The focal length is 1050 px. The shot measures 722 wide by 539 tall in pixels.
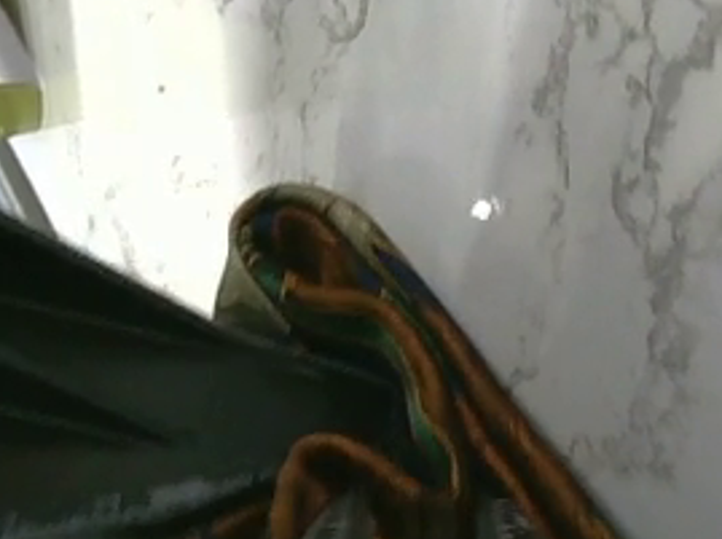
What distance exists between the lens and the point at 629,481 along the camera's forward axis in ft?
0.423

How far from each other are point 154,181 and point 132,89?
2.5cm

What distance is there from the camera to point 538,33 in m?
0.122

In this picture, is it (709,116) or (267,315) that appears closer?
(709,116)

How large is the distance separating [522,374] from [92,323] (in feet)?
0.216

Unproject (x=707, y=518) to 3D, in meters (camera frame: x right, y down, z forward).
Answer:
(0.040, 0.029, 0.117)

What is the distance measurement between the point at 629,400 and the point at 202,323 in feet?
0.230

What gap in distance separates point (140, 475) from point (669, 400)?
2.80 inches

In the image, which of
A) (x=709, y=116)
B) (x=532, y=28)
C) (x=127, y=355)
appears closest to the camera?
(x=709, y=116)

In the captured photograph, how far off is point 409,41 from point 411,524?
0.068 meters

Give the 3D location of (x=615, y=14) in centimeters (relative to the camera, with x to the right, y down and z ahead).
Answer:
(2.6, -2.6, 10.9)

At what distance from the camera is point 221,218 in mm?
248

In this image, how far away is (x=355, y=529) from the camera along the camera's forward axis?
13.4 centimetres

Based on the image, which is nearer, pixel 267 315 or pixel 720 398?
pixel 720 398

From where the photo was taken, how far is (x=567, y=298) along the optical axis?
131 mm

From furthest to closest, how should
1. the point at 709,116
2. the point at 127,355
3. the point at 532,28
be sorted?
the point at 127,355 → the point at 532,28 → the point at 709,116

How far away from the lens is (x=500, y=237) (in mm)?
141

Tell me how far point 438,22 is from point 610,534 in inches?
2.80

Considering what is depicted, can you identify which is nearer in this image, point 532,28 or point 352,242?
point 532,28

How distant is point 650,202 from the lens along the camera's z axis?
0.367 ft

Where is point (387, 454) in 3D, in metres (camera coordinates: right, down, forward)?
(0.004, 0.028, 0.157)

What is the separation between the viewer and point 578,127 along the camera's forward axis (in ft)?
0.393

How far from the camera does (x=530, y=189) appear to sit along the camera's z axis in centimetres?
13.2
